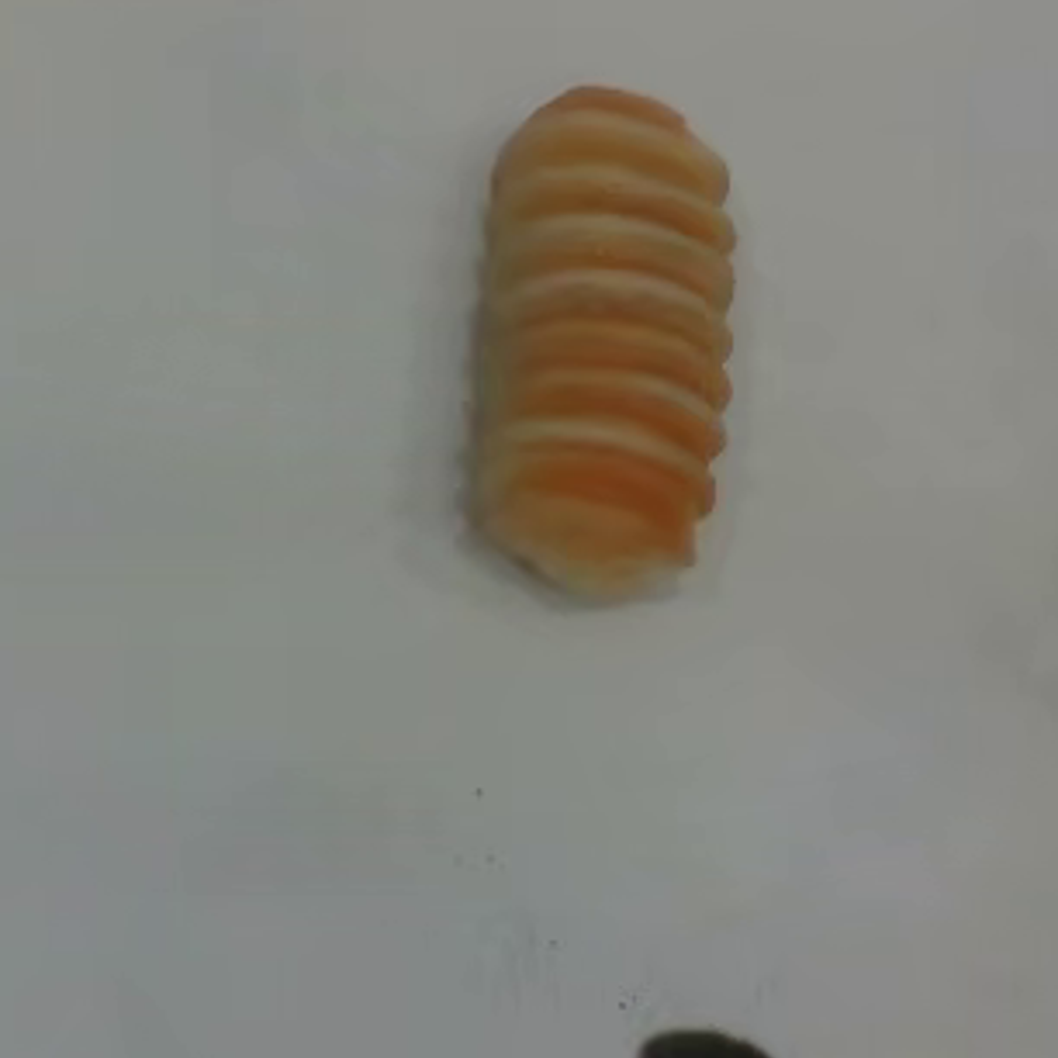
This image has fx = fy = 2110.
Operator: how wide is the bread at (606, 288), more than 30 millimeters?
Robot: yes
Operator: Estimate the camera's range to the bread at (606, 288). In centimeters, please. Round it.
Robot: 54
